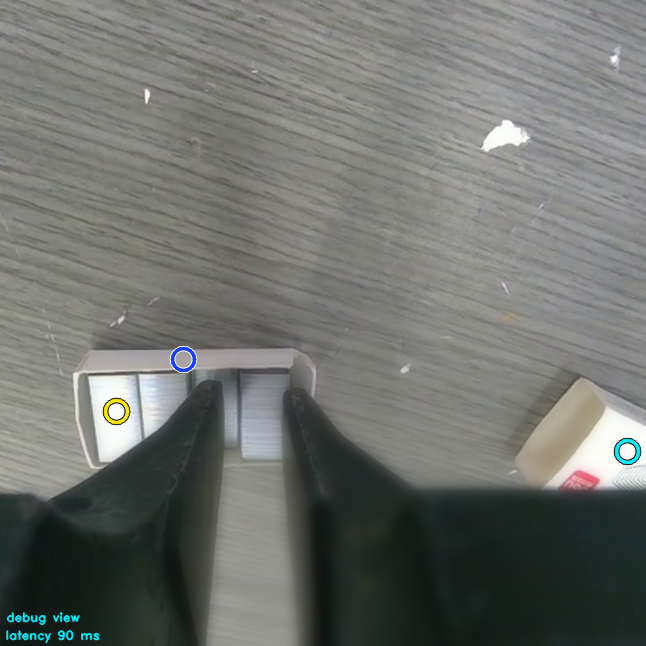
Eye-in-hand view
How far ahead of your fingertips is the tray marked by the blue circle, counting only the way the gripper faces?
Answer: about 1.1 cm
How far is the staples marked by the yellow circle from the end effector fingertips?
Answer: about 3.7 cm
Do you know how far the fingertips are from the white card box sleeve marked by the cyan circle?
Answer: about 9.8 cm
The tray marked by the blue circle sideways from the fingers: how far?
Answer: left 1.8 cm
